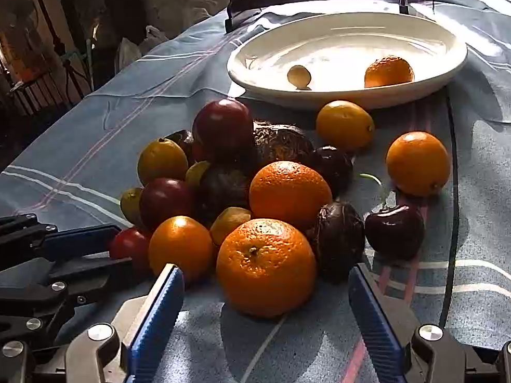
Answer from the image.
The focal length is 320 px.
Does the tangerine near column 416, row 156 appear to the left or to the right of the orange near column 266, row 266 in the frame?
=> right
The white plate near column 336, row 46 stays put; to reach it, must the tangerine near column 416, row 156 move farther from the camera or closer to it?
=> farther
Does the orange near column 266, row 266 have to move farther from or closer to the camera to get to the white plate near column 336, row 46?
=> farther
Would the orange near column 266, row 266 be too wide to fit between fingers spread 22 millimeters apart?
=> yes
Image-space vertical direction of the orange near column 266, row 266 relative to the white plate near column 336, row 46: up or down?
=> down
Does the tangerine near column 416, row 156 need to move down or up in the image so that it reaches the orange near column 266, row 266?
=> down
